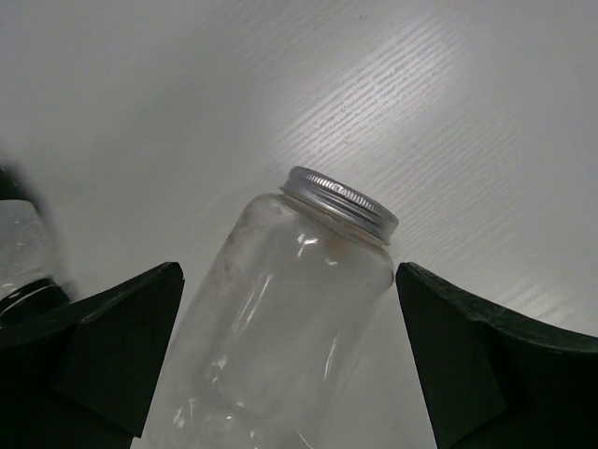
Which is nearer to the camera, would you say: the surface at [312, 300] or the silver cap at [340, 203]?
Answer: The silver cap at [340, 203].
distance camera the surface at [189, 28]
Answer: 21.5 cm.
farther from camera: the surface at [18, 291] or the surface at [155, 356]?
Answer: The surface at [18, 291].
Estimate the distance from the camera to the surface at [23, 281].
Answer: 19.0 cm.
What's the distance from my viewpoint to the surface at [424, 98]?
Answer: 19.5 cm.
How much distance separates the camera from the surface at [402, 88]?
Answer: 19.7 cm.
